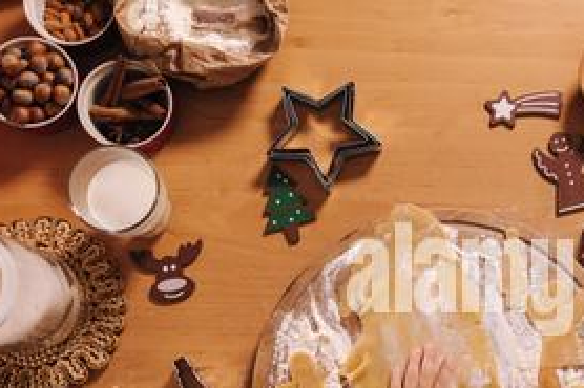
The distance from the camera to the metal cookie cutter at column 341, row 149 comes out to forty-seven inches.
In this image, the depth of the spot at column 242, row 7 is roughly forty-seven inches.
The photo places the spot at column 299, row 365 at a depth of forty-five inches.
